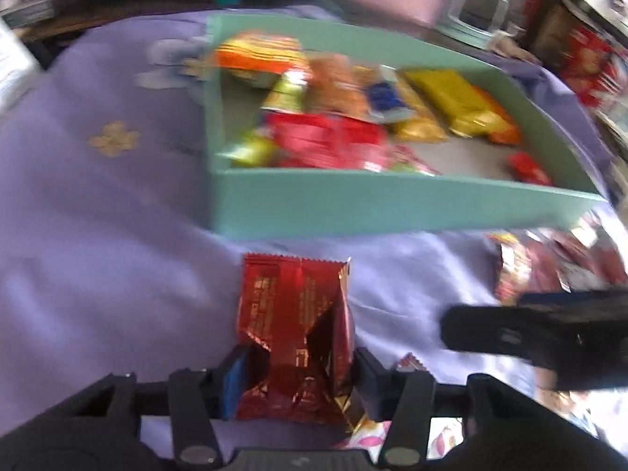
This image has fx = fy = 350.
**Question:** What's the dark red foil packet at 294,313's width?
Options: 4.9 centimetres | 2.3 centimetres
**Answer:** 4.9 centimetres

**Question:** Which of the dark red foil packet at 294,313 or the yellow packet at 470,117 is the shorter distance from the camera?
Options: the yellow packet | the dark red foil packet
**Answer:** the dark red foil packet

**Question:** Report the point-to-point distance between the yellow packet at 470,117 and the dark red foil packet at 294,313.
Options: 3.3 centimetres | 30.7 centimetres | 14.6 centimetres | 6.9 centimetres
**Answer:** 30.7 centimetres

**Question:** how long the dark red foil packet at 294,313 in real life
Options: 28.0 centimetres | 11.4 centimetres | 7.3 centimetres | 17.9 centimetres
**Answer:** 7.3 centimetres

